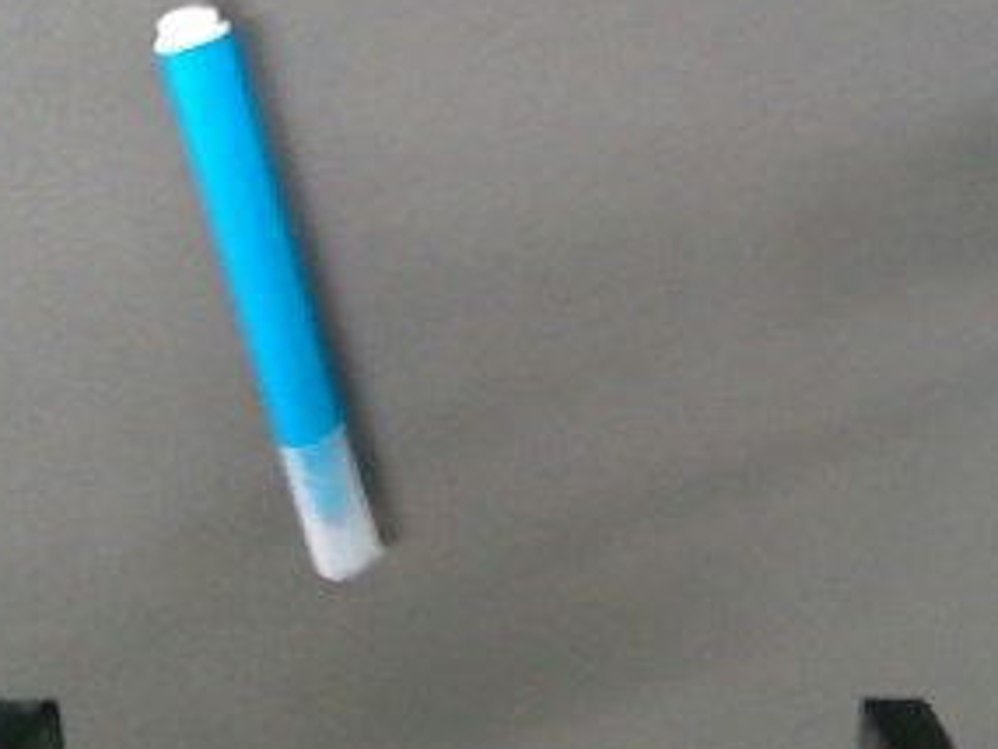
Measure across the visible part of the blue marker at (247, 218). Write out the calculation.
Physical size ≈ 13.6 cm
Opposite edges: (185, 7), (352, 574)
Size in pixels = sqrt((352 - 185)^2 + (574 - 7)^2) = 591 px
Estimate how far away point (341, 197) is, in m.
0.293
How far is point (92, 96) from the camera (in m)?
0.291
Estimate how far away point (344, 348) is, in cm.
30.7
